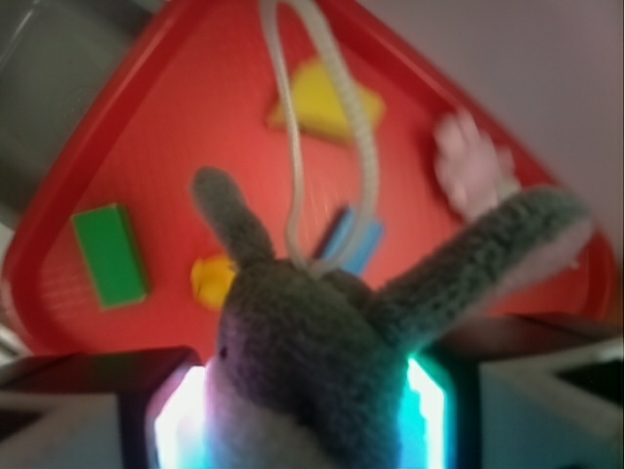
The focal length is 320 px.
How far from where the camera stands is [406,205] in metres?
0.22

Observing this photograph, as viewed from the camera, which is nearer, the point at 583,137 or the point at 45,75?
the point at 45,75

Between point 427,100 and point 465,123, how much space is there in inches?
1.14

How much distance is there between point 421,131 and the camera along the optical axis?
8.38 inches

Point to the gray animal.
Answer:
[312, 362]

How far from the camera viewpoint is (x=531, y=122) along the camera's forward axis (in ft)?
0.71

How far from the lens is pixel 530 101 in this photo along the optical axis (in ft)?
0.70

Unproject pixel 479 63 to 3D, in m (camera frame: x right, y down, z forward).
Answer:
(0.123, -0.117, 0.205)

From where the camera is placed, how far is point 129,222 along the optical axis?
7.62 inches

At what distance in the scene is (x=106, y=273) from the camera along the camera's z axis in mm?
187

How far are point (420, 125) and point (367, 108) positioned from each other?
3.9 centimetres

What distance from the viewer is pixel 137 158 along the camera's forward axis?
0.19 meters

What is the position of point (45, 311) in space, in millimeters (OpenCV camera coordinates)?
(-160, 46, 194)

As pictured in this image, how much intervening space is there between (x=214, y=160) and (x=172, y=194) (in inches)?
1.31

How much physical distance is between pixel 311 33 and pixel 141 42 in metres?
0.10

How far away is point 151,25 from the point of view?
0.18m

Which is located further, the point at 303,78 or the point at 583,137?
the point at 583,137

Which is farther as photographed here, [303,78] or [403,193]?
[403,193]
